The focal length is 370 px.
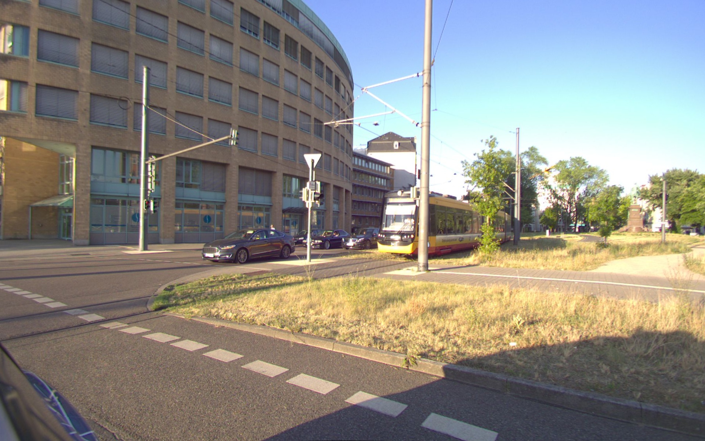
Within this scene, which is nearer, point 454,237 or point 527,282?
point 527,282

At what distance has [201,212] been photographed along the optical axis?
31.2m

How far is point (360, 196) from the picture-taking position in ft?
260

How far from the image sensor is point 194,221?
30748 millimetres

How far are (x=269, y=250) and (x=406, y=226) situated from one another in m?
6.55

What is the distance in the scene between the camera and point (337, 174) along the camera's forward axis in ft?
163

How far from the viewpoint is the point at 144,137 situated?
1083 inches

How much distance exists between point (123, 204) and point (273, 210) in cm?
1298

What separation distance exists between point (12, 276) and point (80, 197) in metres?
17.7

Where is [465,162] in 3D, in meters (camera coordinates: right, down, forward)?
(5.75, -2.66, 17.85)

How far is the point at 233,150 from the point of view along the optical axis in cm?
3268

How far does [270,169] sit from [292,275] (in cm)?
2675

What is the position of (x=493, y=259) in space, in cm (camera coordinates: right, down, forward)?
(614, 165, 1537)

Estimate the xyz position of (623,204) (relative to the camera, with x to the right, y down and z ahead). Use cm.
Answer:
(2000, -107, 2647)

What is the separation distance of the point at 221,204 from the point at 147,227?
30.5 ft

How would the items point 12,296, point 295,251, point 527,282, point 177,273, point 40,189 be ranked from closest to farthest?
point 12,296 → point 527,282 → point 177,273 → point 295,251 → point 40,189

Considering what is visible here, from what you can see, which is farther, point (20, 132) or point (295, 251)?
point (20, 132)

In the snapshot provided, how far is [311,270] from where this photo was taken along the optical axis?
488 inches

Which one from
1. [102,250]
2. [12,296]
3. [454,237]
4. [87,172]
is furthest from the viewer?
[87,172]

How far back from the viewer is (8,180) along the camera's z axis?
30550 millimetres

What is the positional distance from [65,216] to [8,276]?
27.5 meters

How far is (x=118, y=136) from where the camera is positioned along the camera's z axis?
26.3 m

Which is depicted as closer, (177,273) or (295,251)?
(177,273)
